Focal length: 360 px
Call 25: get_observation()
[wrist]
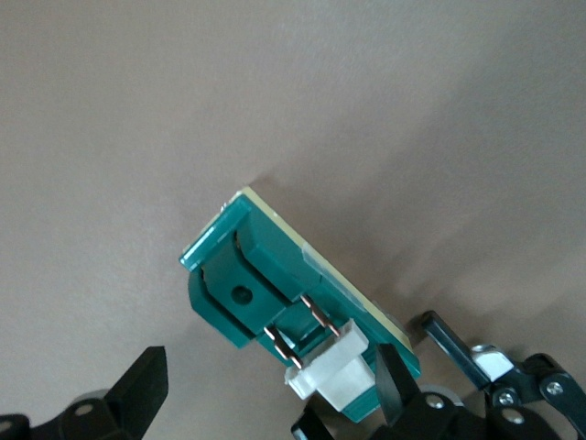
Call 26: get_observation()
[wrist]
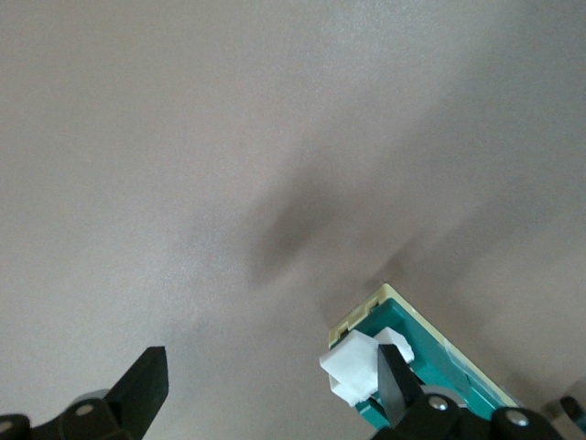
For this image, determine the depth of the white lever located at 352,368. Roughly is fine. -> 15 cm.
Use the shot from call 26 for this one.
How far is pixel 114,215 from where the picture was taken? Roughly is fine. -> It's 20 cm away.
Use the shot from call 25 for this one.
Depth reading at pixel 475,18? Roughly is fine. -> The camera is 15 cm from pixel 475,18.
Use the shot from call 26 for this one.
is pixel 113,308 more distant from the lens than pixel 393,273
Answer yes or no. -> yes
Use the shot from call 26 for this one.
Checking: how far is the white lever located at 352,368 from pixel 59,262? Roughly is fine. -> Close to 18 cm.
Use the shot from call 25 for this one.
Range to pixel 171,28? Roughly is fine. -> Pixel 171,28 sits about 16 cm away.
